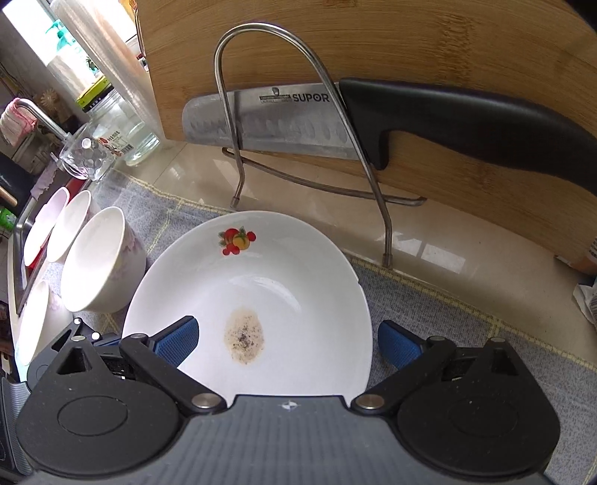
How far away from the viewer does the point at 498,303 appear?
140mm

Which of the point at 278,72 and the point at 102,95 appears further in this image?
the point at 102,95

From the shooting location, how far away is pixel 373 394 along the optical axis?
58 mm

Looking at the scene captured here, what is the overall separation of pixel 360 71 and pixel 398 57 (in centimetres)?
2.1

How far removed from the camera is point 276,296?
188mm

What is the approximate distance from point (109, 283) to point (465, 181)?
10.14 inches

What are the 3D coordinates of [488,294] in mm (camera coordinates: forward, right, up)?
(145, 129, -25)

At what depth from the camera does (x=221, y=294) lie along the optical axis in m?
0.21

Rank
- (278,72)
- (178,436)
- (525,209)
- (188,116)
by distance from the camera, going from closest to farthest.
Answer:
1. (178,436)
2. (525,209)
3. (278,72)
4. (188,116)

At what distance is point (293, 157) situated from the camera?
0.17 metres

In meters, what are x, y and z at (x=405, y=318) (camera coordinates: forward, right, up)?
(0.160, 0.072, -0.039)

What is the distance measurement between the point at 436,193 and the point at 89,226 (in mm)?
318

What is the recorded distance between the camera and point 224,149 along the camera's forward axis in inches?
8.66

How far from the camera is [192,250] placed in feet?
0.69

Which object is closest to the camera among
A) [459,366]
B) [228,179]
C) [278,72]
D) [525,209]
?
[459,366]

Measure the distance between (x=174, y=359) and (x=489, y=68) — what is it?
0.595 feet

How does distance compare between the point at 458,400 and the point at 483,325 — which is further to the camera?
the point at 483,325

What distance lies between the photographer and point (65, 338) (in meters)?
0.18

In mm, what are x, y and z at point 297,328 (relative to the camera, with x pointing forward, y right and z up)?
(172, 5, -46)

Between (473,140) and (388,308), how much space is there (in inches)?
4.46

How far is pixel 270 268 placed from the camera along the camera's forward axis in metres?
0.20

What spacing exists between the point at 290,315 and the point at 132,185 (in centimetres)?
31.4
